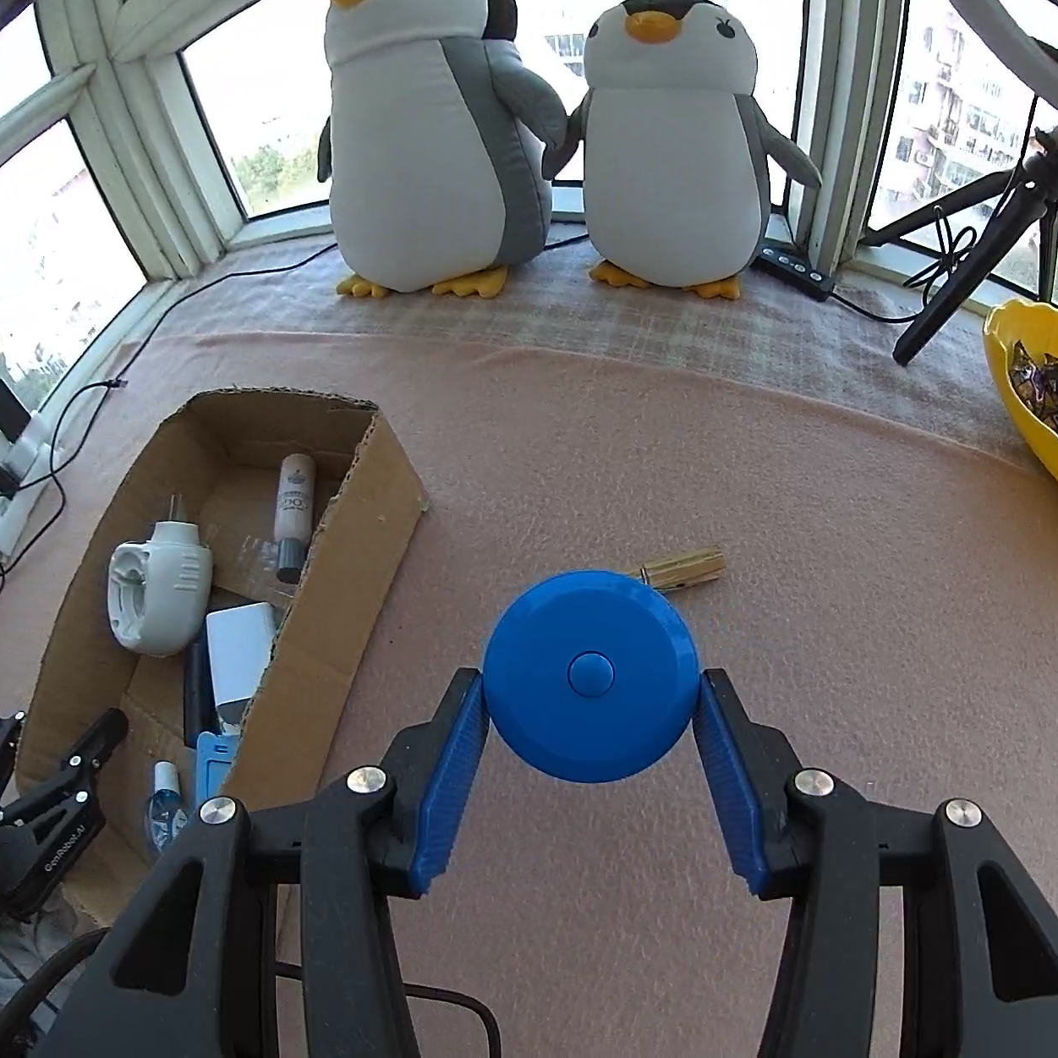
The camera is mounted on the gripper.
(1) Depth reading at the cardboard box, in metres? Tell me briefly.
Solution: Estimated at 0.262 m.
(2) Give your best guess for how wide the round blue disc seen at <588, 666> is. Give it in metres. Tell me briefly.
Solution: My estimate is 0.047 m.
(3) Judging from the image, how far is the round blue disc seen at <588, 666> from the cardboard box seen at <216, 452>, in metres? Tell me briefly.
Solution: That's roughly 0.289 m.
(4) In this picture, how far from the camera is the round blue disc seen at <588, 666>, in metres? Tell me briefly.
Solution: Roughly 0.110 m from the viewpoint.
